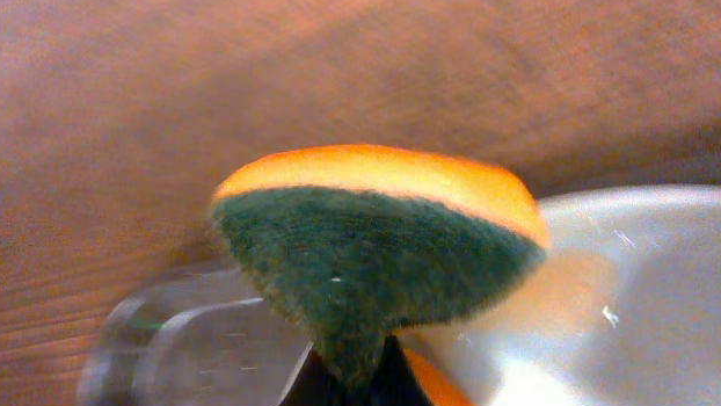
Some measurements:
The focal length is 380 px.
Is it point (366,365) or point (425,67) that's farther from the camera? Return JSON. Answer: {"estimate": "point (425,67)"}
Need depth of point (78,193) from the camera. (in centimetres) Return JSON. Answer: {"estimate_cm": 17.2}
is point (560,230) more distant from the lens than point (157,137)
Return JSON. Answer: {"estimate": false}
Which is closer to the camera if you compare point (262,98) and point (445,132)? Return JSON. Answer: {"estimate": "point (445,132)"}
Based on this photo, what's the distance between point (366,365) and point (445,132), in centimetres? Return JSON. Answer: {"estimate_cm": 7.9}
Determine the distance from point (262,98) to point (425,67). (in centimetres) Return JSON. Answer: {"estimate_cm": 6.3}
